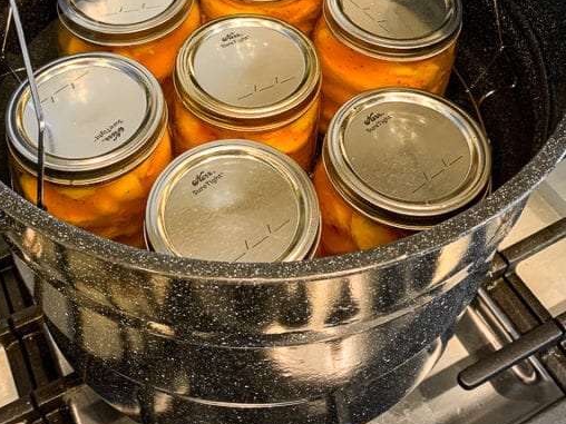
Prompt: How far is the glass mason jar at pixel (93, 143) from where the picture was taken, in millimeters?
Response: 710 mm.

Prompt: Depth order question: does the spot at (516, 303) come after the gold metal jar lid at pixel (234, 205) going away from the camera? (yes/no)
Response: Yes.

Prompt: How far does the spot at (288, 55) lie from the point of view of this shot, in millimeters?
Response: 761 mm.

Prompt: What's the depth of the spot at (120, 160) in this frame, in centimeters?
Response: 69.8 cm.

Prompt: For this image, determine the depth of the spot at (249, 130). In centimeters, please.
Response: 72.6 cm.

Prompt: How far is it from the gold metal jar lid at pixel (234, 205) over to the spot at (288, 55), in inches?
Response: 4.3 in.

